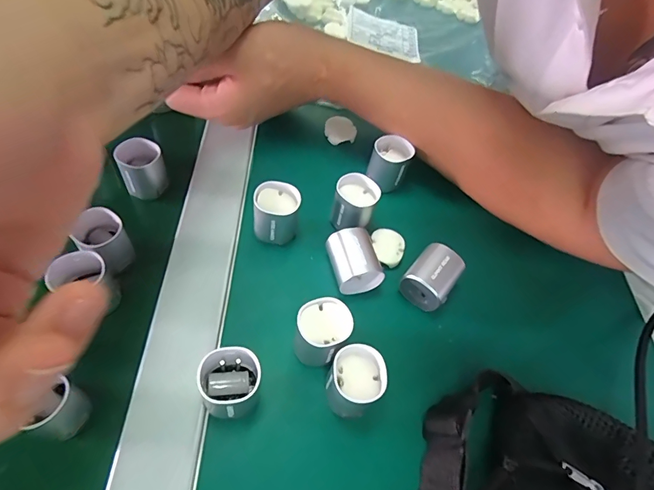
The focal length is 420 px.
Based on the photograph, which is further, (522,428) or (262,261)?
(262,261)

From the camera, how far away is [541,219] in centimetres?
30.2

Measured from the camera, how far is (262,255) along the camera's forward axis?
0.293 metres

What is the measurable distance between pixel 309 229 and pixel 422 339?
4.36 inches

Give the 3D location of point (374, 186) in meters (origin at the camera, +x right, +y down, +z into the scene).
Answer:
(0.034, -0.041, 0.297)

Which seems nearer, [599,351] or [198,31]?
[198,31]

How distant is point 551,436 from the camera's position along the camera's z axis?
9.18 inches

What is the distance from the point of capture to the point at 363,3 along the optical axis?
0.499 metres

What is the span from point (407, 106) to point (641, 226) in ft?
0.537

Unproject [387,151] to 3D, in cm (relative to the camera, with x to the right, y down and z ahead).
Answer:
(4.8, -7.5, 33.4)

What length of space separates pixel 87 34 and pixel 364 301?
20.7 centimetres

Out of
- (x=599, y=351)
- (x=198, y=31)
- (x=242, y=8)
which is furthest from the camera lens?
(x=599, y=351)

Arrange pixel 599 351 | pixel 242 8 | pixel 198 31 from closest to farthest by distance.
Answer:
pixel 198 31
pixel 242 8
pixel 599 351

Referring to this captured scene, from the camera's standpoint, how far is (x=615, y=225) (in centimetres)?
25.2

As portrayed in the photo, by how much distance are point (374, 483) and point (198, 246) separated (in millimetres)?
181

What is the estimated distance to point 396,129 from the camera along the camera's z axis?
31.7cm

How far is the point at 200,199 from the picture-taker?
0.309 m

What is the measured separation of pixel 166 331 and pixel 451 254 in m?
0.188

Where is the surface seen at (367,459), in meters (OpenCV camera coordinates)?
(0.022, 0.116, 0.228)

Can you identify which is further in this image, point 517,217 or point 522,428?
point 517,217

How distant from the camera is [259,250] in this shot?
11.57 inches

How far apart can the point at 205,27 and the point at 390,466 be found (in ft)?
0.835

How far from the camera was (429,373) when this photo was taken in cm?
25.9
